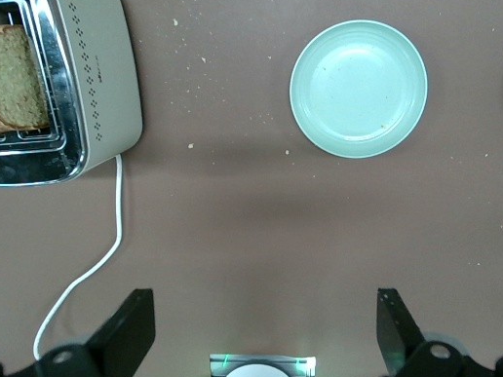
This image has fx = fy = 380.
### How far should you strafe to line up with the toaster near (98, 71), in mm? Roughly is fine. Tell me briefly.
Close to 218 mm left.

### How far are the tips of the gripper jaws from the pale green plate near (358, 89), in mm? Roughly is fine. Tell me briefly.
About 441 mm straight-line.

### What advance is still needed to bring the fingertips level with the toaster near (98, 71), in mm? Roughly is fine. Tell me briefly.
Something like 295 mm.

